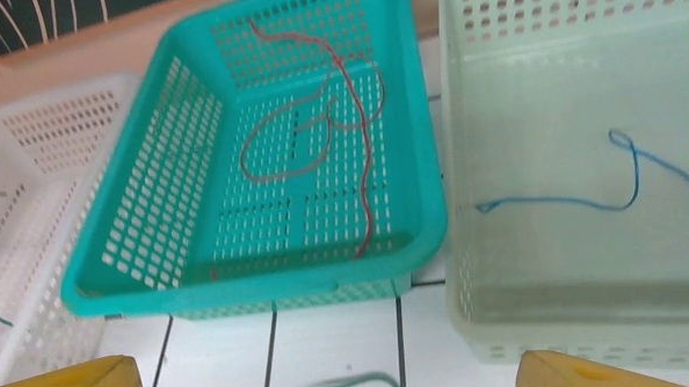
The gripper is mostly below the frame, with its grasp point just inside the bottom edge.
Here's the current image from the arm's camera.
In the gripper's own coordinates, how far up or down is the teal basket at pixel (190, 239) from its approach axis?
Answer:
down 14.3 cm
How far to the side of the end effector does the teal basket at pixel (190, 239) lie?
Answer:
left 12.1 cm
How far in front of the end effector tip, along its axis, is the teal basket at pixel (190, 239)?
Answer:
30.1 cm
